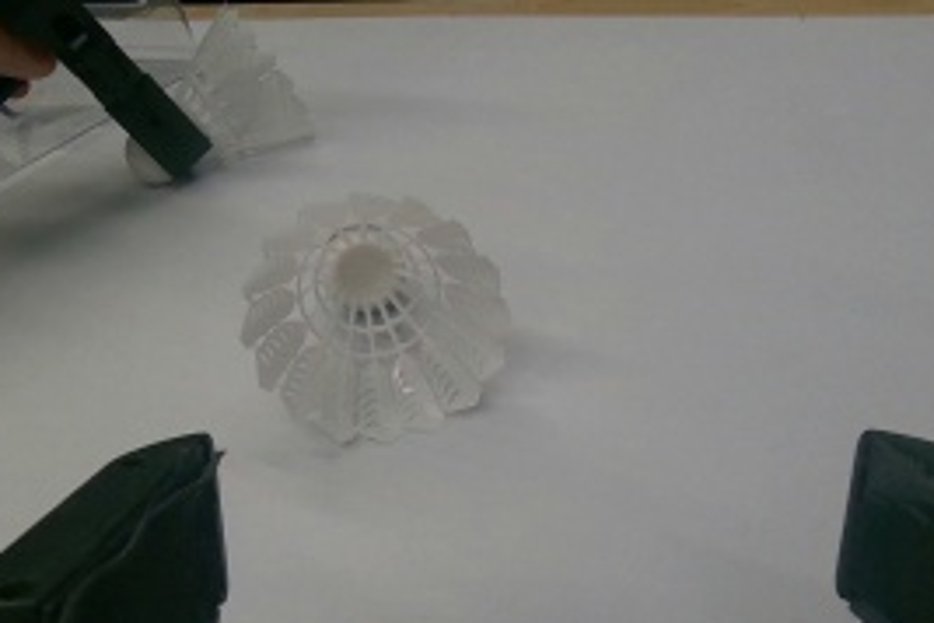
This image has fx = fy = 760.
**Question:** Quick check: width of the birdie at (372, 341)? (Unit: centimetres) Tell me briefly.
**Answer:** To grasp the birdie at (372, 341), the gripper must open about 6.5 cm.

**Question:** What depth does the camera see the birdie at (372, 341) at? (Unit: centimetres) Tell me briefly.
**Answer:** The distance between the lens and the birdie at (372, 341) is 19.3 cm.

